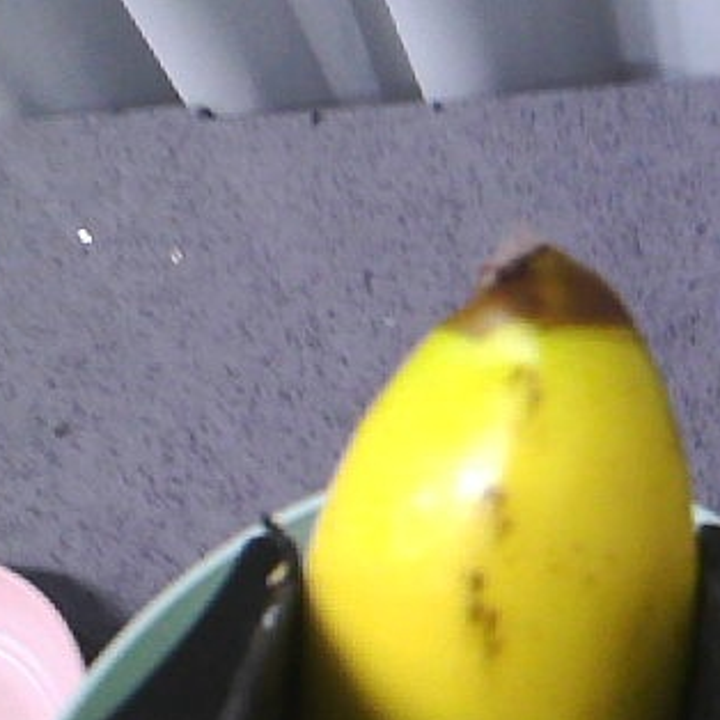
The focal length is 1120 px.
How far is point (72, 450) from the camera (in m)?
0.44
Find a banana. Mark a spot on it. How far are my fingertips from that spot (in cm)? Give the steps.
Where the fingertips would meet: pixel (462, 608), depth ~ 11.7 cm
Banana: pixel (501, 562), depth ~ 8.6 cm
Forward = object depth - fingertip depth = 8.6 - 11.7 = -3.1 cm
Right of the fingertips ~ 0.3 cm
Down from the fingertips ~ -1.2 cm
Total distance = sqrt(forward**2 + right**2 + down**2) = sqrt((-3.1)**2 + 0.3**2 + (-1.2)**2) = 3.3 cm
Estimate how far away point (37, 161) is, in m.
0.59
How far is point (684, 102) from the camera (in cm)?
47.8
